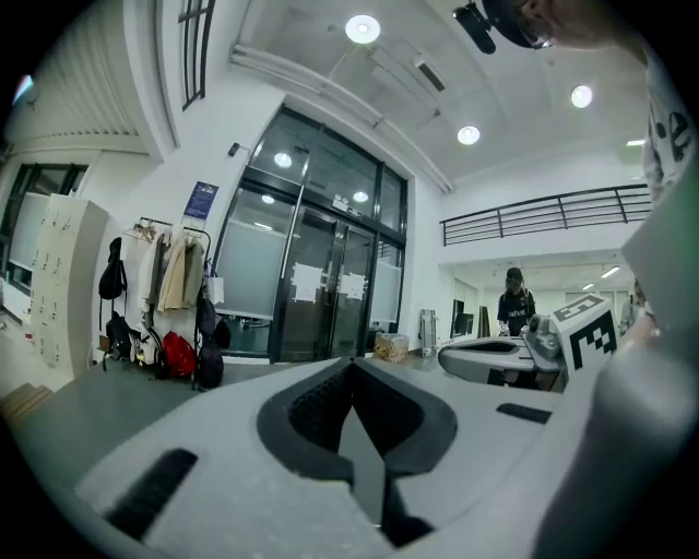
What's the z-distance of the spot at pixel (x=466, y=247) from the camera in cm? Answer in JSON. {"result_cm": 390}
What's the z-distance of the spot at pixel (x=306, y=259) from the camera in cm? Answer in JSON. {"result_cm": 264}
What's the z-distance of the spot at pixel (x=294, y=206) from the camera in cm? Answer in JSON. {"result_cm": 256}
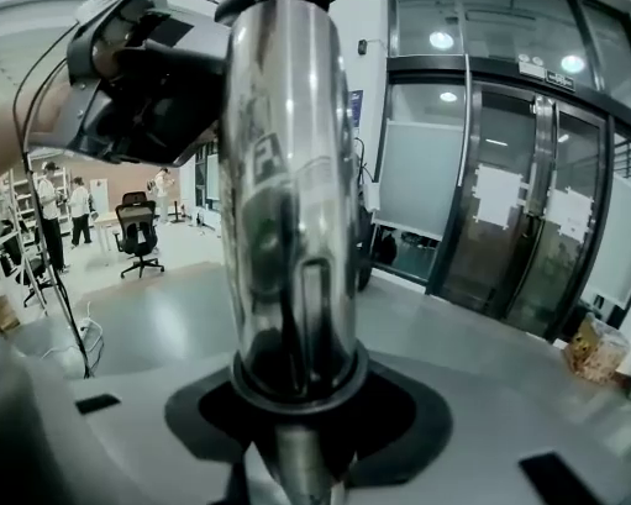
What's the z-distance of the spot at pixel (x=472, y=282) from the camera in cm? Answer in JSON. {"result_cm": 179}
What's the z-distance of the spot at pixel (x=464, y=289) from the camera in cm? Answer in JSON. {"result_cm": 185}
What's the z-distance of the spot at pixel (x=198, y=274) from the camera in cm? Answer in JSON. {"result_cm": 195}
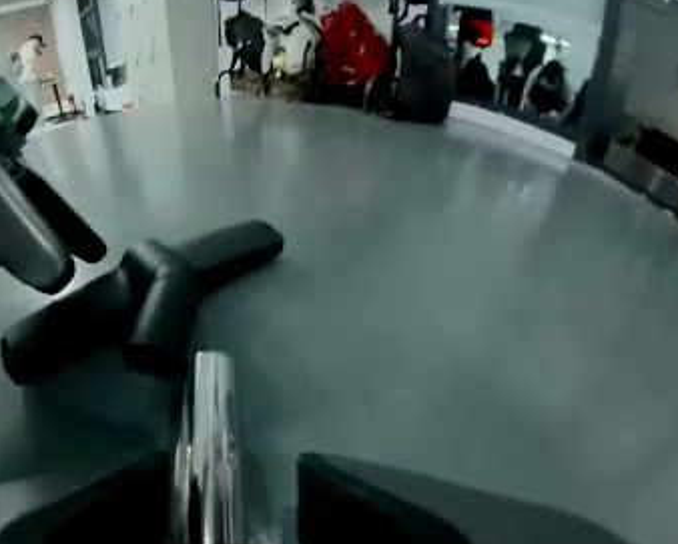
What's the z-distance of the spot at pixel (x=386, y=117) from the camera in cm? Answer in JSON. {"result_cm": 132}
What's the z-distance of the spot at pixel (x=211, y=87) from the camera in cm? Answer in JSON. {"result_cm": 220}
What's the z-distance of the spot at pixel (x=253, y=25) from the camera in cm? Answer in JSON. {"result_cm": 152}
